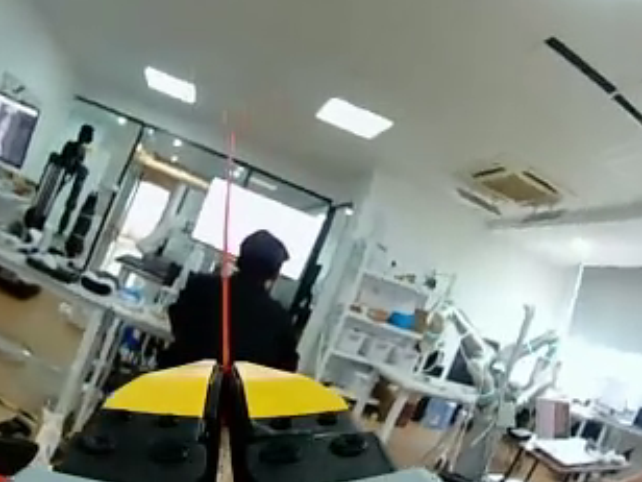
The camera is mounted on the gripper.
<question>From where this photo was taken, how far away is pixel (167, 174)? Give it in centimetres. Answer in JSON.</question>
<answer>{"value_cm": 481.2}</answer>
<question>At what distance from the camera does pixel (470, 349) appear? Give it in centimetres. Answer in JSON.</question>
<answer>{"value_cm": 253.8}</answer>
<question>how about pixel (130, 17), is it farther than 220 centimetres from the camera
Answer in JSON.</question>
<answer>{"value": true}</answer>
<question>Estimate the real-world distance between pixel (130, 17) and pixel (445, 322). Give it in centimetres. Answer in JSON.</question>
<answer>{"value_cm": 334.8}</answer>
